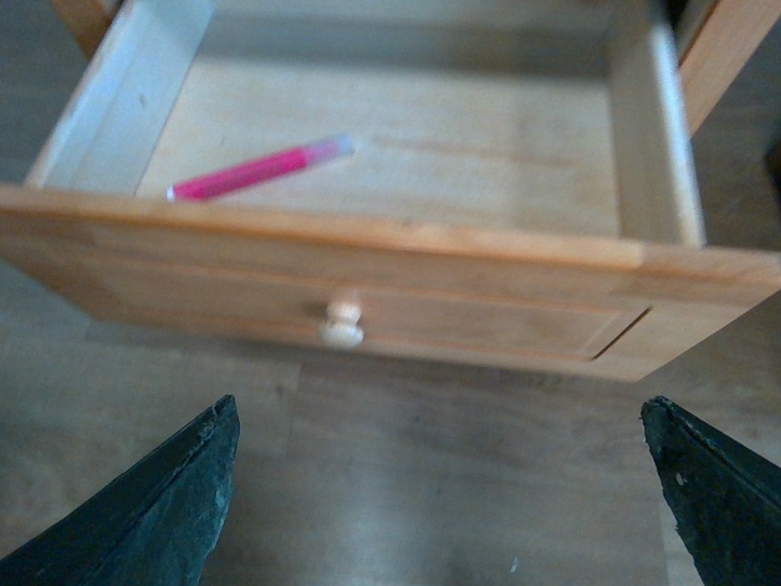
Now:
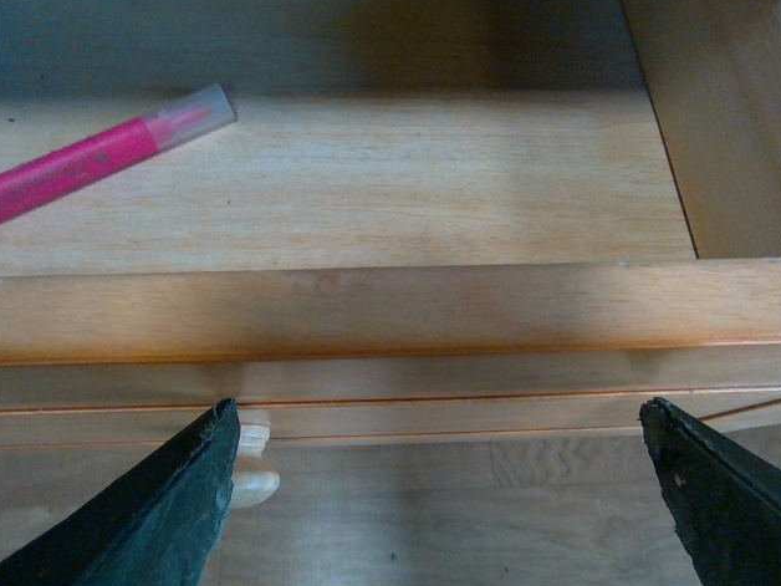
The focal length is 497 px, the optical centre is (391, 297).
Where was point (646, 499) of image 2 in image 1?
[616, 409]
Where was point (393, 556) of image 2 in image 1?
[418, 419]
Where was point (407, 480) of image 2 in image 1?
[435, 369]
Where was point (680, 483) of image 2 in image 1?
on the gripper
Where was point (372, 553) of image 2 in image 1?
[403, 414]
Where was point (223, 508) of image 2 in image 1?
on the gripper
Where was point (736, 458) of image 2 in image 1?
on the gripper
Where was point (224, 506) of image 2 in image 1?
on the gripper
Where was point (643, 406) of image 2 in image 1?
on the gripper
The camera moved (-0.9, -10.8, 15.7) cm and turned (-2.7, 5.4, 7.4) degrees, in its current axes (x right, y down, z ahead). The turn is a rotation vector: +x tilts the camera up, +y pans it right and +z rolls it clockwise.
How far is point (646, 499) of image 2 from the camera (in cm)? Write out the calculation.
Same point in image 1: (616, 409)
Lens distortion: small
Without the rotation = (616, 409) rotated by (2.7, -5.4, -7.4) degrees = (571, 355)
Shift in y = 355 - 499 = -144 px
Pixels from centre = 355 - 297 = 58 px
Depth = (focal length × move down - pixels from centre × move ahead) / shift = (497 × (-10.8) - 58 × 15.7) / (-144) = (-5367.6 - 910.6) / (-144) = -6278.2 / (-144) = 43.6 cm
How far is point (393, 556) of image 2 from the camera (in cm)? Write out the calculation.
Same point in image 1: (418, 419)
Lens distortion: small
Without the rotation = (418, 419) rotated by (2.7, -5.4, -7.4) degrees = (385, 393)
Shift in y = 393 - 556 = -163 px
Pixels from centre = 393 - 297 = 96 px
Depth = (focal length × move down - pixels from centre × move ahead) / shift = (497 × (-10.8) - 96 × 15.7) / (-163) = (-5367.6 - 1507.2) / (-163) = -6874.8 / (-163) = 42.2 cm
